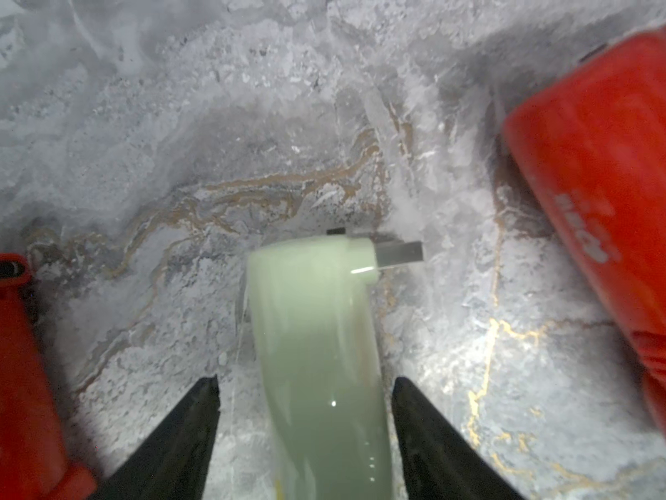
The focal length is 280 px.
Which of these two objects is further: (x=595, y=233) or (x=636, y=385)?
(x=636, y=385)

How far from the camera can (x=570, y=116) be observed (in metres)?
0.07

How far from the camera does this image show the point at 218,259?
104 mm

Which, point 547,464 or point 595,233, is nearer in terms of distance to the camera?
point 595,233

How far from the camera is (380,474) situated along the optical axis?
85 millimetres

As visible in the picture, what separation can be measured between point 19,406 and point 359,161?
0.487ft

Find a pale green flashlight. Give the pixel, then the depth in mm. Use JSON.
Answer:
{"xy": [317, 328], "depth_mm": 81}

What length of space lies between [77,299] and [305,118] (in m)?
0.12

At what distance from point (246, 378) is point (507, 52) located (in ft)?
0.47

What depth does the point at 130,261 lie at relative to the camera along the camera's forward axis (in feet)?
0.34

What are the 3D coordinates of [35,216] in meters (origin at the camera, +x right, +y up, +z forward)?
(-0.124, 0.013, 0.103)

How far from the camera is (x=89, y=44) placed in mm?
94

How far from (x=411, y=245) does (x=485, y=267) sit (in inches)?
1.07

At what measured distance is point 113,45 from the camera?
0.308 feet

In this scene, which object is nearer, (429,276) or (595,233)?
(595,233)

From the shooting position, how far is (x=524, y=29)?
93 mm

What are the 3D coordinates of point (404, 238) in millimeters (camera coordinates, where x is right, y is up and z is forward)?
(25, 4, 102)

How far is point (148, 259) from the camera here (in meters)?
0.10
